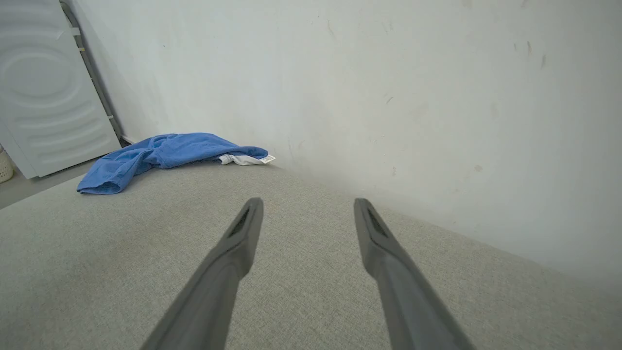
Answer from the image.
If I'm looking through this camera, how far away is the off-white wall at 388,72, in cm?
Approx. 36.9 cm
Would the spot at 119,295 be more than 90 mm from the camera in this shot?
Yep
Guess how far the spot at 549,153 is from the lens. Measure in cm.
Approx. 28.8 cm
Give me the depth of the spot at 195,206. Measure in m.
Approx. 0.327 m
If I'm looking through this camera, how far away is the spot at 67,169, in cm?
Approx. 132.0 cm
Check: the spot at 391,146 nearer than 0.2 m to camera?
Nope
